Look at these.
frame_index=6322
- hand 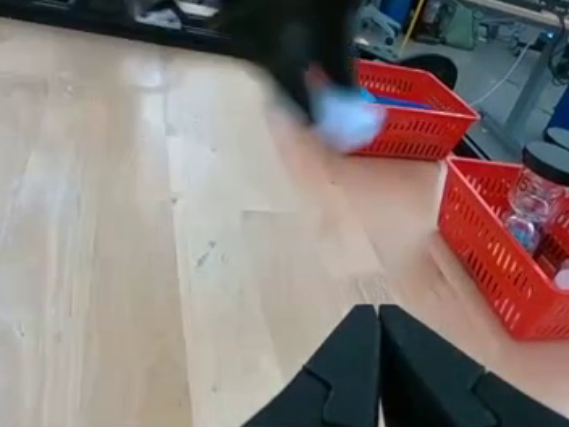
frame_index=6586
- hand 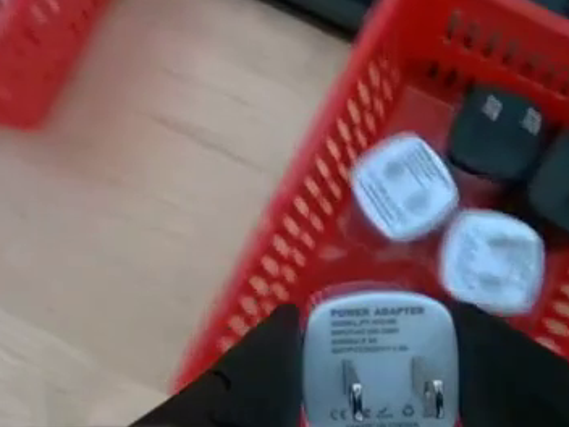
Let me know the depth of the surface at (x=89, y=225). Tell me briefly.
It's roughly 0.21 m from the lens.
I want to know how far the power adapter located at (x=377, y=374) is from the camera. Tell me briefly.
0.09 m.
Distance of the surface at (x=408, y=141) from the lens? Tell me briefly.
It's 0.17 m away.
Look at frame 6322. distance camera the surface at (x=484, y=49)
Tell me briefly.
The surface at (x=484, y=49) sits about 4.27 m away.
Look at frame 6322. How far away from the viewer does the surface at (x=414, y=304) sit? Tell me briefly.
The surface at (x=414, y=304) sits about 0.33 m away.
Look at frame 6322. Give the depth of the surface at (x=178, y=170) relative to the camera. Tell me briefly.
I'd estimate 0.40 m.
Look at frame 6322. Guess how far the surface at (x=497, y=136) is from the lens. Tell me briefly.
Its depth is about 2.82 m.
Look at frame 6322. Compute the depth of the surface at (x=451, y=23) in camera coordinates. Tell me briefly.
Maybe 3.98 m.
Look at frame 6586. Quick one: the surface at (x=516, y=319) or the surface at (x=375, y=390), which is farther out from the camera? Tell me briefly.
The surface at (x=516, y=319), by depth.
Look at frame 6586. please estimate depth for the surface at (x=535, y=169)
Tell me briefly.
Depth: 0.16 m.
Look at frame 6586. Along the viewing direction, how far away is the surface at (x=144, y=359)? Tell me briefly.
Around 0.20 m.
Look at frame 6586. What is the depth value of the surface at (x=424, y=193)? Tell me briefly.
Roughly 0.16 m from the viewpoint.
